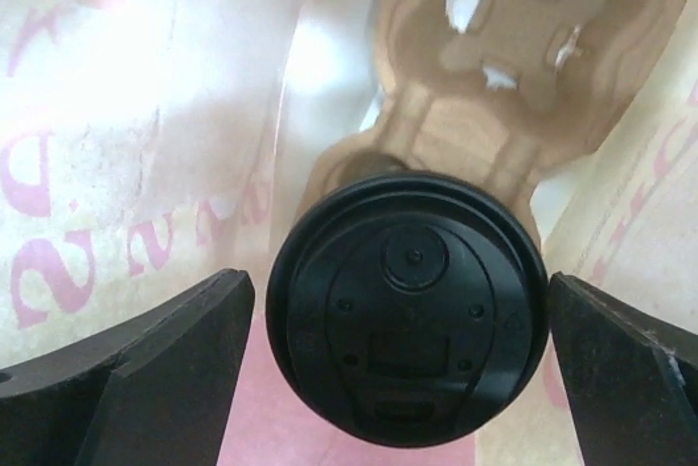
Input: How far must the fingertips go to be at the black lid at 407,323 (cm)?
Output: 1.8 cm.
